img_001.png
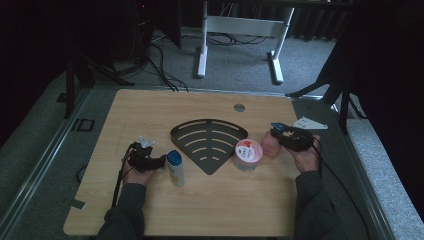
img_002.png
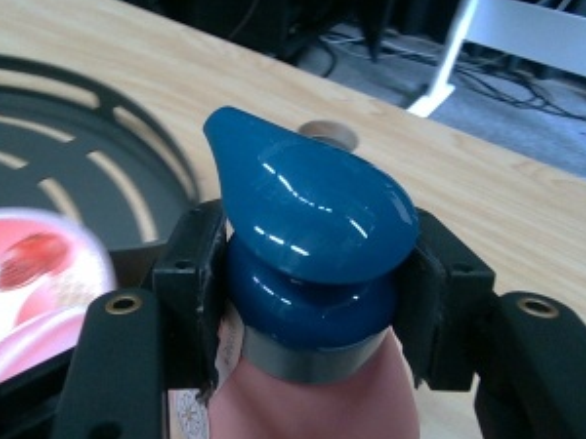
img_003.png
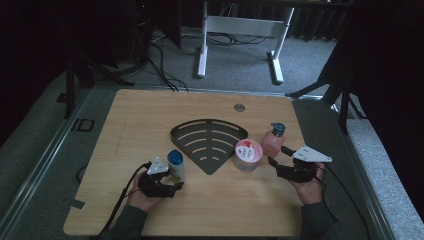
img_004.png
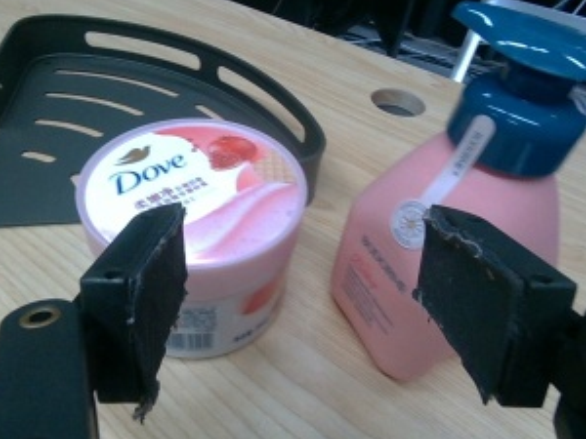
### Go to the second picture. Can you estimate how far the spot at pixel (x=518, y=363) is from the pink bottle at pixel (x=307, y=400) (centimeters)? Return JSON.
{"value_cm": 3.9}

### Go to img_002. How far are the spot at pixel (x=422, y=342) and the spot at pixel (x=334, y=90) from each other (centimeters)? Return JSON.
{"value_cm": 35.4}

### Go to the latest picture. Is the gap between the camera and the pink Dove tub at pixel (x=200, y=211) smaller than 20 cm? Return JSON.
{"value": true}

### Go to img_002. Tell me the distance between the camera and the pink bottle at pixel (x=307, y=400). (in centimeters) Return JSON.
{"value_cm": 8.4}

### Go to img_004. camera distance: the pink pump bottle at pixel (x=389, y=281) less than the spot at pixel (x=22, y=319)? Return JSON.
{"value": false}

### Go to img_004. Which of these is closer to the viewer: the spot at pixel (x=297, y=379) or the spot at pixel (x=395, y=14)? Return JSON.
{"value": "spot at pixel (x=297, y=379)"}

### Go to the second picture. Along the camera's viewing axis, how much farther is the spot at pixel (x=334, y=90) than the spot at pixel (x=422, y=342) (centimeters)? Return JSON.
{"value_cm": 32.2}

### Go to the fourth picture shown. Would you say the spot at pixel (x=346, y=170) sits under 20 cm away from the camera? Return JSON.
{"value": false}

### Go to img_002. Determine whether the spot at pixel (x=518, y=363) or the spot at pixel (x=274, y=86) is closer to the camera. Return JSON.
{"value": "spot at pixel (x=518, y=363)"}

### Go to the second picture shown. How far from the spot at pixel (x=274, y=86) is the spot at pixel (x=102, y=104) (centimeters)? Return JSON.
{"value_cm": 15.8}

